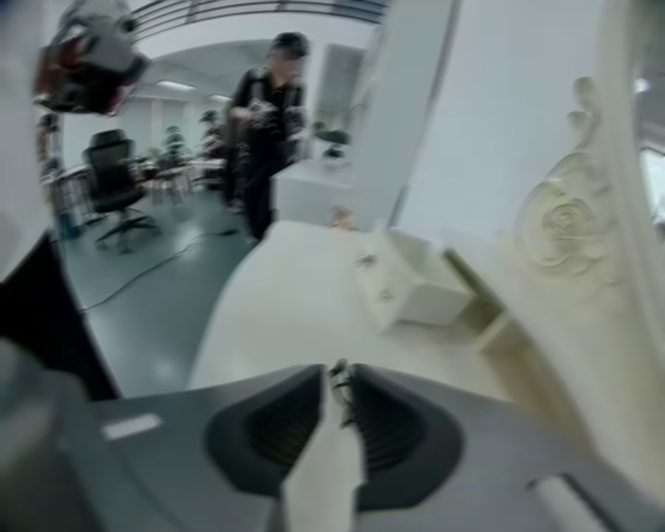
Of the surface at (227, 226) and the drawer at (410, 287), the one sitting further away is the surface at (227, 226).
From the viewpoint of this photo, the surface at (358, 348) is 20.2 cm away.
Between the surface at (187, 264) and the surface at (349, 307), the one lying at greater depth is the surface at (187, 264).
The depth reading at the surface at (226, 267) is 152.4 cm.
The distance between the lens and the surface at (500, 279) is 20.5 cm.
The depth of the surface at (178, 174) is 247.0 cm.
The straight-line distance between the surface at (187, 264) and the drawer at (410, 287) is 183.3 cm.
